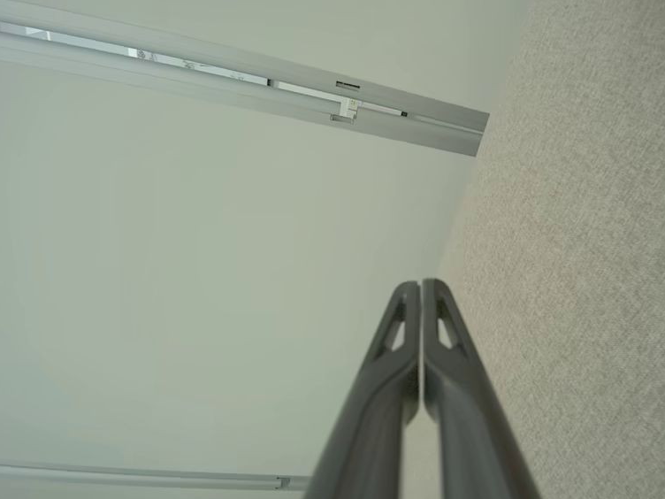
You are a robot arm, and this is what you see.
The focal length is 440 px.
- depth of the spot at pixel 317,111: 27 inches
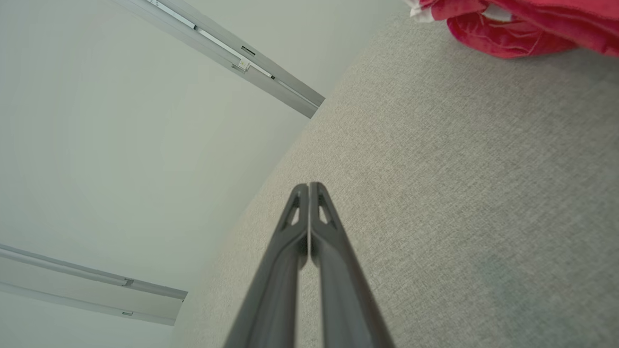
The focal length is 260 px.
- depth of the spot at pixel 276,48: 25 inches
